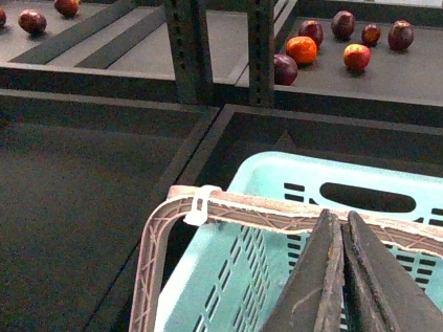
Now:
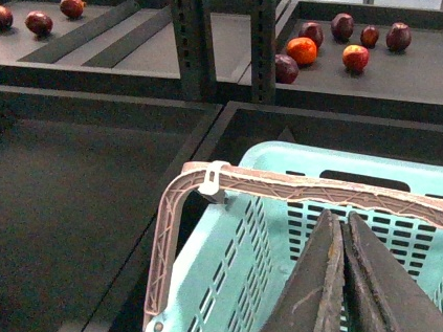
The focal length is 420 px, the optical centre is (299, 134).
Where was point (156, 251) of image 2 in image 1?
[139, 285]
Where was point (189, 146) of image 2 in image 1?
[183, 152]
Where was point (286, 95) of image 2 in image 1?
[285, 97]
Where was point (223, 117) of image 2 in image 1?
[220, 122]
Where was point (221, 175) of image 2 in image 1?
[210, 203]
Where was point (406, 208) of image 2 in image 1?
[417, 243]
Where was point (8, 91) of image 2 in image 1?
out of view
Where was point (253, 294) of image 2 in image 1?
[250, 314]
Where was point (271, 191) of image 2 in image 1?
[266, 221]
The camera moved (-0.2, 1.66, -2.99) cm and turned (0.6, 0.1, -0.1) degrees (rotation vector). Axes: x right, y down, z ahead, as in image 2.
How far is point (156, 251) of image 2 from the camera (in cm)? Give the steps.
In image 1: (139, 285)
Lens distortion: small
With the camera's turn undone = (139, 285) rotated by (-0.6, -0.1, 0.1) degrees = (137, 290)
Disparity in y = 290 − 251 = 39 px
Pixels from centre = 290 − 134 = 156 px
Depth = (focal length × move down − pixels from centre × move ahead) / disparity = (420 × 1.66 − 156 × (-2.99)) / 39 = (697.2 − (-466.44)) / 39 = 1163.64 / 39 = 29.8 cm
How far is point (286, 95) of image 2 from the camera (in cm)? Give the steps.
In image 1: (285, 97)
Lens distortion: small
With the camera's turn undone = (285, 97) rotated by (-0.6, -0.1, 0.1) degrees = (284, 101)
Disparity in y = 101 − 95 = 6 px, too small to triangulate
Depth ≈ 93.3 cm
